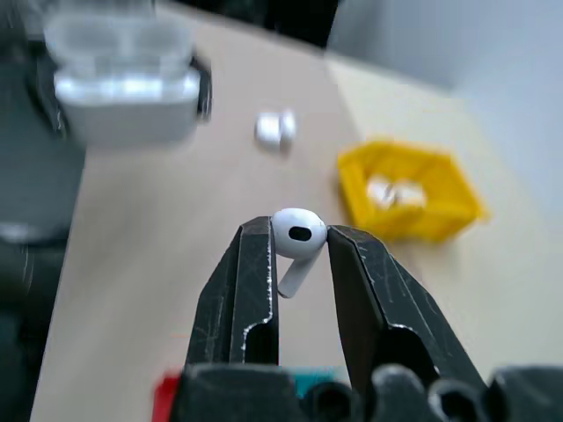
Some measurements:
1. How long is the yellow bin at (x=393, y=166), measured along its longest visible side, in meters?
about 0.169 meters
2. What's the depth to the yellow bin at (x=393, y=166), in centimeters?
about 46.8 centimeters
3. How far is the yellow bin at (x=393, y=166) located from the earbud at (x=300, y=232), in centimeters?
about 40.3 centimeters
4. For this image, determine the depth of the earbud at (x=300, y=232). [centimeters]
about 9.9 centimeters
